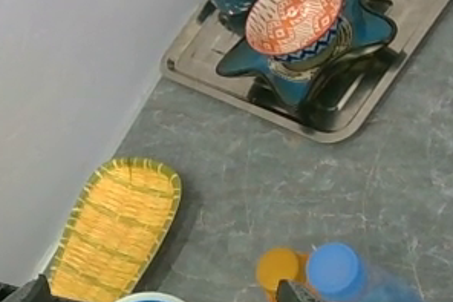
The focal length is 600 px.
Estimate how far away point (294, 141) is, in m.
0.686
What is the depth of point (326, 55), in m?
0.671
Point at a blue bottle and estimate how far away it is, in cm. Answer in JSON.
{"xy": [369, 296], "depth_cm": 35.9}
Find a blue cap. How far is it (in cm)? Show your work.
Pixel: (335, 269)
Edges: (315, 251), (357, 293)
Apparent size = sqrt((357 - 315)^2 + (293 - 251)^2) = 59 px
True size ≈ 3.4 cm
Distance = focal length * true size / apparent size = 600 * 3.4 / 59 = 34.6 cm
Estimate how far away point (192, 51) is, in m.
0.859
